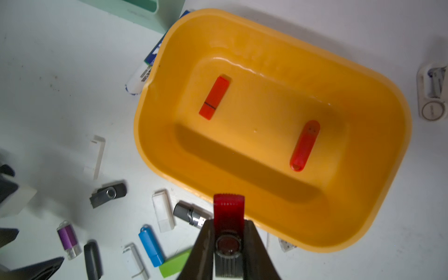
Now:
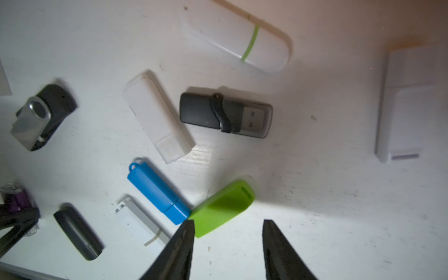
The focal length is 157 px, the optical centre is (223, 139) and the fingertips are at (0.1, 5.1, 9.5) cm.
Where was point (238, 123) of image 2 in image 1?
[196, 222]
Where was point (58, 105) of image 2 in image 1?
[120, 193]
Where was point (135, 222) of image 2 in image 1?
[132, 260]
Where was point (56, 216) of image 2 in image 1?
[85, 247]
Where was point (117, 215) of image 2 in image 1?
[123, 254]
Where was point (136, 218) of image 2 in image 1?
[134, 258]
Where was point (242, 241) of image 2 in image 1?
out of view
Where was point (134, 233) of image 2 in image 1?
[128, 268]
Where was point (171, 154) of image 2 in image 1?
[164, 228]
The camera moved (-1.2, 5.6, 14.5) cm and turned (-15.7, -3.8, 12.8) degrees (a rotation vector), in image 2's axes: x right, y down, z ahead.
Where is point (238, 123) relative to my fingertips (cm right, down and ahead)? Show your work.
Same point in image 1: (196, 222)
Lens distortion: small, but non-square pixels can throw off triangulation
Depth: about 9.0 cm
Right of the camera = (x - centre x) * depth / focal length = (238 - 223) * 9.0 / 157 = 0.9 cm
Down from the camera = (y - centre y) * depth / focal length = (123 - 139) * 9.0 / 157 = -0.9 cm
From the fingertips = (right, down, depth) - fingertips = (0.9, -0.9, 9.0) - (0.1, 5.1, 9.5) = (0.8, -6.0, -0.5) cm
Would the fingertips close on that exact spot? no
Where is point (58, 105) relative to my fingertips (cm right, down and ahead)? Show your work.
Same point in image 1: (120, 193)
Lens distortion: small
With the camera's turn undone = (120, 193) rotated by (15.7, 3.8, -12.8) degrees = (149, 165)
Shift in x = 149 - 58 = 91 px
Pixels from centre = 149 - 223 = -74 px
Depth = (focal length * move right - pixels from centre * move ahead) / shift = (157 * (-1.2) - (-74) * 14.5) / 91 = (-188.4 - (-1073)) / 91 = 884.6 / 91 = 9.7 cm
Right of the camera: about -10.2 cm
Down from the camera: about -1.9 cm
From the fingertips = (right, down, depth) - fingertips = (-10.2, -1.9, 9.7) - (0.1, 5.1, 9.5) = (-10.3, -7.0, 0.2) cm
Would the fingertips close on that exact spot? no
